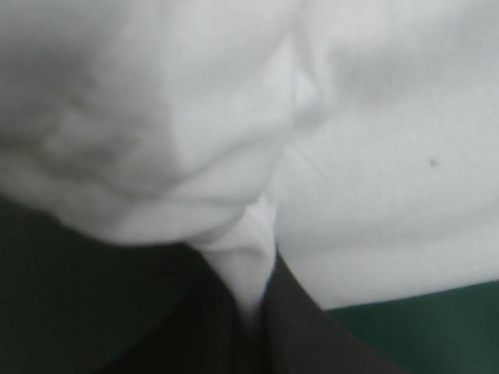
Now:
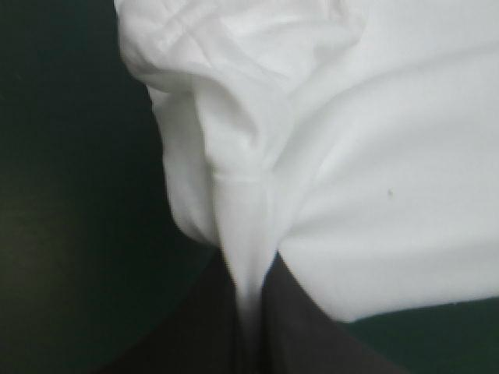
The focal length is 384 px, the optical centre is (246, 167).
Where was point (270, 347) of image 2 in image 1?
on the gripper
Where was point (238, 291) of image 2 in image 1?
moved
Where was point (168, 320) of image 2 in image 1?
on the gripper
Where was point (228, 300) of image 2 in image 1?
on the gripper
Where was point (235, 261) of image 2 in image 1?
moved
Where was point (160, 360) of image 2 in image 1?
on the gripper
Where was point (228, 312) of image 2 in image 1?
on the gripper
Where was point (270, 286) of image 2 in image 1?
on the gripper
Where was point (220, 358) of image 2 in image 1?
on the gripper
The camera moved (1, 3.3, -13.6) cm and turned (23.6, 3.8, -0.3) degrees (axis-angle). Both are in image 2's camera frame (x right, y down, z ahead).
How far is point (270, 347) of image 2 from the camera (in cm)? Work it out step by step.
Same point in image 1: it moves with the camera, so can't triangulate
Depth ~ 6.7 cm
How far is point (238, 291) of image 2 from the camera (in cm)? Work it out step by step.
Same point in image 1: it moved, so can't triangulate
Depth ~ 9.4 cm
